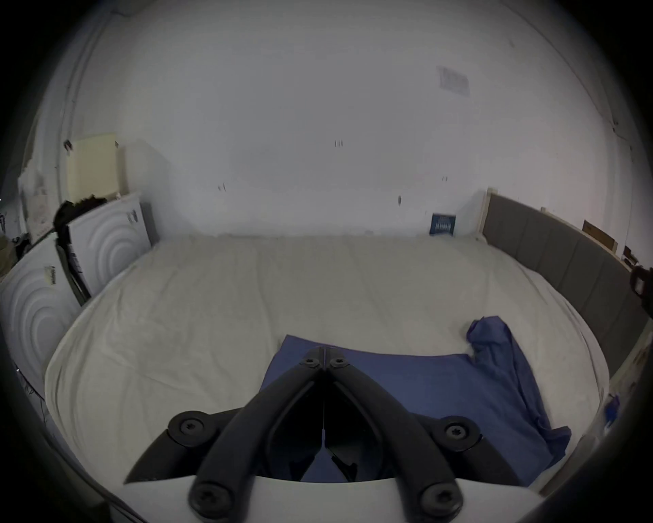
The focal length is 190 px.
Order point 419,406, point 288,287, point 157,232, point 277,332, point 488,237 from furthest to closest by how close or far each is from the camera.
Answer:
1. point 157,232
2. point 488,237
3. point 288,287
4. point 277,332
5. point 419,406

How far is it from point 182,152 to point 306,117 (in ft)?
2.442

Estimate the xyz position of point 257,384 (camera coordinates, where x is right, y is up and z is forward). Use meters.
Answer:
(-0.122, -0.215, 0.283)

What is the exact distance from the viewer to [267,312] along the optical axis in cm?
44.4

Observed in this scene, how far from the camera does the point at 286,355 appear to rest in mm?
340

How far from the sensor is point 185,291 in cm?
49.7

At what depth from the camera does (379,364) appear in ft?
1.072

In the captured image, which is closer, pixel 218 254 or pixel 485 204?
pixel 218 254

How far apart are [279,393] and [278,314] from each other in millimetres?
396

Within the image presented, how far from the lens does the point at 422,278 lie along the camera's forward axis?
23.14 inches

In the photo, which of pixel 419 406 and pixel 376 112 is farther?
pixel 376 112

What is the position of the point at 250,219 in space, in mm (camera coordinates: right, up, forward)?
(-422, 238, 1009)

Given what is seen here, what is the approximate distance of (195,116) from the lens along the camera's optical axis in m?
0.706

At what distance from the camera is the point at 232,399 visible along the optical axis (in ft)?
0.825

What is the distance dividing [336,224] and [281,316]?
697mm

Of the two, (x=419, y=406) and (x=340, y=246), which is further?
(x=340, y=246)

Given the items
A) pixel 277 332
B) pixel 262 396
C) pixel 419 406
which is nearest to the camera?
pixel 262 396

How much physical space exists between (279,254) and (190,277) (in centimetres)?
34.5

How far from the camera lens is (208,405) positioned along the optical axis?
0.232 m

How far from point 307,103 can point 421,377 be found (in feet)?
3.650

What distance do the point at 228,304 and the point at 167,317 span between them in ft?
0.607

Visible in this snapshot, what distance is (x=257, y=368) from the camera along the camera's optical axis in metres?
0.313

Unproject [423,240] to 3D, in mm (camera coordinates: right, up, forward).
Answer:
(496, 114, 910)
